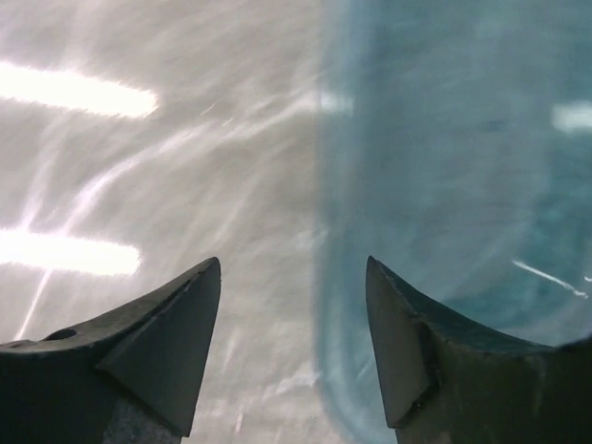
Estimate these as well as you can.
closer to camera (the point at (x=223, y=45) vs the point at (x=348, y=390)) - The point at (x=223, y=45)
the point at (x=228, y=142) z distance from camera - 22.3 centimeters
range to the point at (x=135, y=169) - 22.0 centimeters
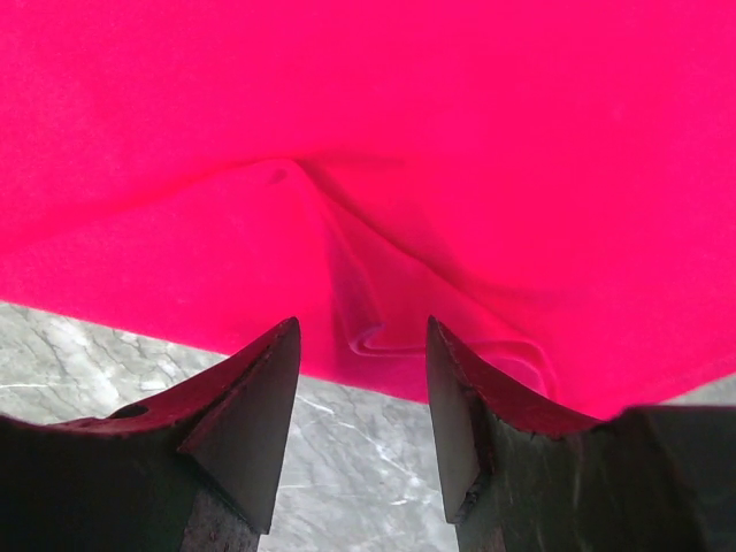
closer to camera (the point at (x=408, y=247) vs the point at (x=331, y=487)) - The point at (x=408, y=247)
the point at (x=223, y=39) z distance from camera - 13.5 centimeters
range to the point at (x=625, y=265) - 18.4 centimeters
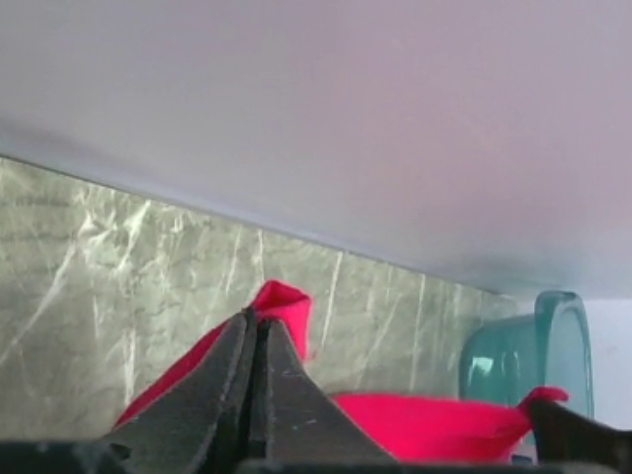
closer to camera (the point at (x=405, y=88) vs the point at (x=132, y=450)) - The point at (x=132, y=450)
the point at (x=346, y=214) z distance from camera - 35.3 centimeters
range to the point at (x=160, y=254) - 29.5 centimeters
